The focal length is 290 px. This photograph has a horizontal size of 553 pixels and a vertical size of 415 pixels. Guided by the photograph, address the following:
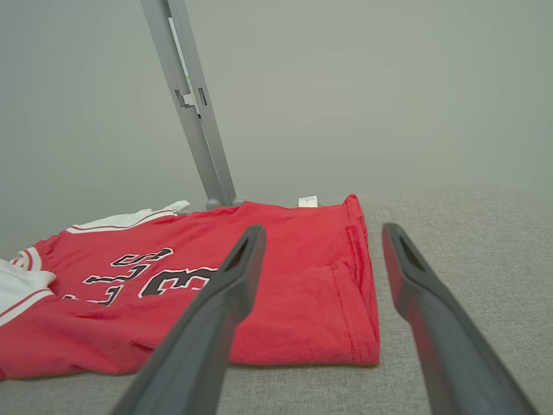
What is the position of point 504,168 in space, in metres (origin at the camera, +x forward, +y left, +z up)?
(0.671, -0.572, 0.098)

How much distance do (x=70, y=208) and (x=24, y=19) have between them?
1.413 ft

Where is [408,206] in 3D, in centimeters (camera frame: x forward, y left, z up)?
(37.1, -17.4, 0.1)

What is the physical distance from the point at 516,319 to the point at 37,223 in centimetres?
104.8

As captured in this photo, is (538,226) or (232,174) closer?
(538,226)

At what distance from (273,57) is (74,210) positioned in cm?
64.3

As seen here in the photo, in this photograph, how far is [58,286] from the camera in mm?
331

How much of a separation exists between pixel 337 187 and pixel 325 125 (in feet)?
0.53

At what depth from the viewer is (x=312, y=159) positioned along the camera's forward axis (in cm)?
69.8

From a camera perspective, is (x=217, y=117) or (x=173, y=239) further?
(x=217, y=117)

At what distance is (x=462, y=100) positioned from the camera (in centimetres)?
60.3

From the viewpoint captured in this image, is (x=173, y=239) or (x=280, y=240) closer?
(x=280, y=240)

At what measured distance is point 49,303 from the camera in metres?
0.28

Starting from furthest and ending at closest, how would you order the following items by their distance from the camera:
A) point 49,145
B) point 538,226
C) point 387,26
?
1. point 49,145
2. point 387,26
3. point 538,226

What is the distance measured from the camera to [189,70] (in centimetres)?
62.8

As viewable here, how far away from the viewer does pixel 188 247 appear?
1.164 ft

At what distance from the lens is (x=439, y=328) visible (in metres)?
0.06

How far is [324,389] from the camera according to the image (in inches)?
7.46

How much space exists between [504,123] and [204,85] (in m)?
0.68

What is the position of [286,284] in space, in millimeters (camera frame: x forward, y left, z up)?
(260, -10, -68)

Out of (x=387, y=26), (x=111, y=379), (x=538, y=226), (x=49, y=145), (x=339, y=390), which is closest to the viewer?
(x=339, y=390)

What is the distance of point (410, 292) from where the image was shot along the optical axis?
3.02 inches
